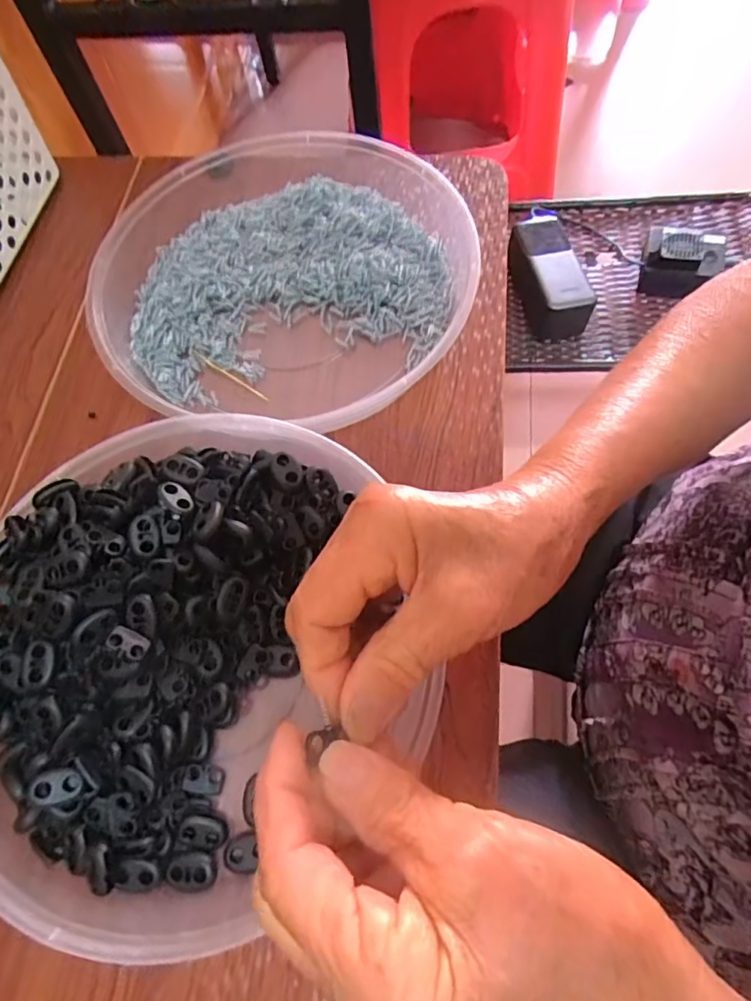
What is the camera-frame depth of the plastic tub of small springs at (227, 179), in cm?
35.9
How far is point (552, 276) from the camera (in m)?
0.58
